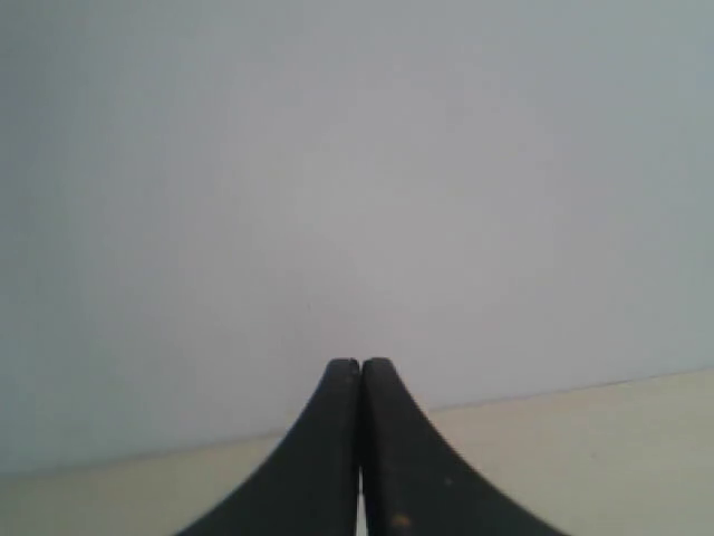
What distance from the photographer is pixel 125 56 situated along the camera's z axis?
0.65 meters

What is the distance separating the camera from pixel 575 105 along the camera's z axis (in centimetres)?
61.7

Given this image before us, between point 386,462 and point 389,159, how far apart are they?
1.945 ft

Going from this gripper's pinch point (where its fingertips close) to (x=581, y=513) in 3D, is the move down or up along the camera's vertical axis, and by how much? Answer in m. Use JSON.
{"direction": "down", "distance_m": 0.197}

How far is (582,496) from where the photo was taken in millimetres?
501

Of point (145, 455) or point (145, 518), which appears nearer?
point (145, 518)

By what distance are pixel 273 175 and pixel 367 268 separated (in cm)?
16.3

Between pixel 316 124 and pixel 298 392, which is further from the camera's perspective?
pixel 298 392

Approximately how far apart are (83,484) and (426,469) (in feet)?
2.71

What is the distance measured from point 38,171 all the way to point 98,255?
12.7cm

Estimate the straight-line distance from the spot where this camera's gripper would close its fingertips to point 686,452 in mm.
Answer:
541

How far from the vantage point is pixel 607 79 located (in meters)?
0.61

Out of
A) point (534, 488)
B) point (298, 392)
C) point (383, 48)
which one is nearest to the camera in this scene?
point (534, 488)

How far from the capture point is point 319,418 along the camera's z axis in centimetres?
9.0

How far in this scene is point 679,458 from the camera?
523mm

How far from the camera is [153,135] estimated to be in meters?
0.68

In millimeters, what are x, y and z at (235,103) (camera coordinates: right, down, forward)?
(-141, -170, 655)

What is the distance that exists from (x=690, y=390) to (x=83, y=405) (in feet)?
2.58

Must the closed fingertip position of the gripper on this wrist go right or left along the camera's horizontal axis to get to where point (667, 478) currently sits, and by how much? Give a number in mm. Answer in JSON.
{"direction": "right", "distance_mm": 280}

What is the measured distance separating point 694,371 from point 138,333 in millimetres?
710

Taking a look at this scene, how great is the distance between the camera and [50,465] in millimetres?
813

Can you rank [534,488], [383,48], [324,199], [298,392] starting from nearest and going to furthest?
[534,488] → [383,48] → [324,199] → [298,392]

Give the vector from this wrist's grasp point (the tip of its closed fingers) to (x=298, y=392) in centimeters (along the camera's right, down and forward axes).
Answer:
(-7.8, 16.4, 62.7)

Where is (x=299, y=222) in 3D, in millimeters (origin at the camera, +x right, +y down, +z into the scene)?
(-69, -30, 686)

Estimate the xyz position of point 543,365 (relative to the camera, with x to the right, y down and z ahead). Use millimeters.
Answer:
(238, 150, 698)

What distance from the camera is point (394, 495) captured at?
69 millimetres
